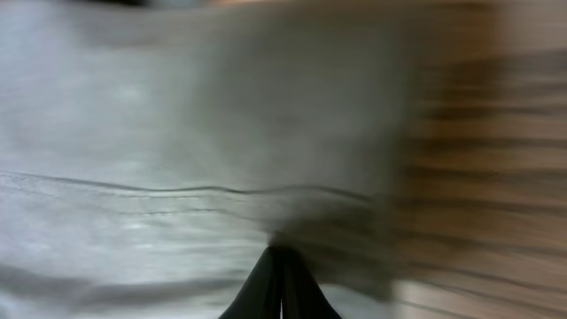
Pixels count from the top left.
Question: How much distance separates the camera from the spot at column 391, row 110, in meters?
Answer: 0.073

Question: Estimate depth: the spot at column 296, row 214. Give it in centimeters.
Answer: 9.3

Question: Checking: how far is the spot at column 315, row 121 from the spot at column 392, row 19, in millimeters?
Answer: 31

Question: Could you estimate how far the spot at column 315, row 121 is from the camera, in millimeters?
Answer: 82

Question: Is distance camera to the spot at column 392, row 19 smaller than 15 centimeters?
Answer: yes

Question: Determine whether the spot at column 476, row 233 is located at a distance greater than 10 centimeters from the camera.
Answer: no

